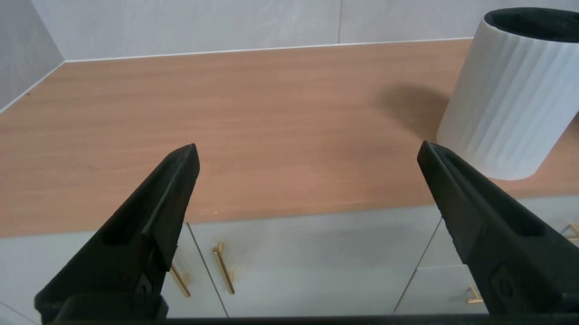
So how far is the holder at pixel (516, 90) from the spot at (355, 65)? Reply in plain English.
~43.7 centimetres
So how far is the spot at (513, 120) from the spot at (550, 72)? Reply in plain English.
~6.3 centimetres
So how far is the spot at (442, 69) from the spot at (272, 39)? Reply in plain English.
~44.6 centimetres
